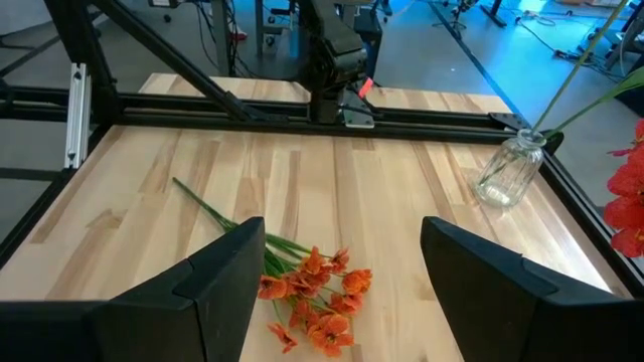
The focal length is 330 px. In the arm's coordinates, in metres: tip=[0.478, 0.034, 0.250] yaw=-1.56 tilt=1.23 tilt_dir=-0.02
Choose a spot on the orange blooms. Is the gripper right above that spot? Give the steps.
Orange blooms: at (329, 330)
Where the gripper would land: below the image
Offset right in the image: about 0.014 m
Offset up in the image: about 0.065 m
Image right, in the arm's axes = (cos(yaw), sin(yaw)) = (cos(-1.56), sin(-1.56)) = (0.011, -1.000)
Image up, in the arm's axes = (-sin(yaw), cos(yaw)) = (1.000, 0.011)
Move = offset right * image right + offset up * image up = 0.014 * (0.011, -1.000) + 0.065 * (1.000, 0.011) = (0.065, -0.013) m
New position = tip + move = (0.478, 0.034) + (0.065, -0.013) = (0.543, 0.021) m
Length of the move = sqrt(0.065^2 + (-0.013)^2) = 0.066 m
Lined up (within 0.02 m)? 0.066 >= 0.02, so no
